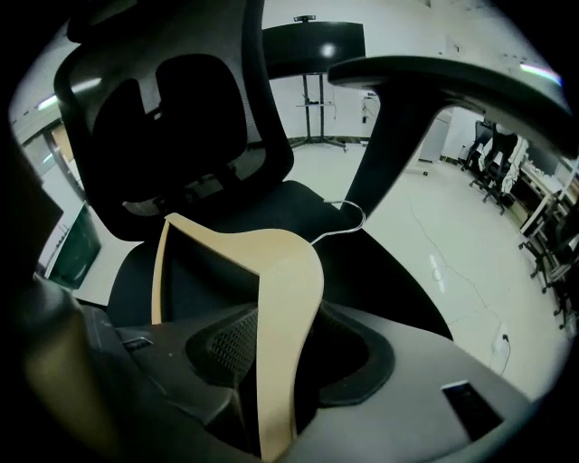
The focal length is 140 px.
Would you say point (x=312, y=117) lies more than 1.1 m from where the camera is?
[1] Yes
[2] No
[1]
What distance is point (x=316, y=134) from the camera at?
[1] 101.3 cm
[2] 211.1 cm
[2]
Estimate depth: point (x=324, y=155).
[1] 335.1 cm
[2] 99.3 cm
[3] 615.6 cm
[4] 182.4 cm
[4]
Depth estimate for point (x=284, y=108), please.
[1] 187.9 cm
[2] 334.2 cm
[1]
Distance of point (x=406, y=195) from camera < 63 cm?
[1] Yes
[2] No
[2]
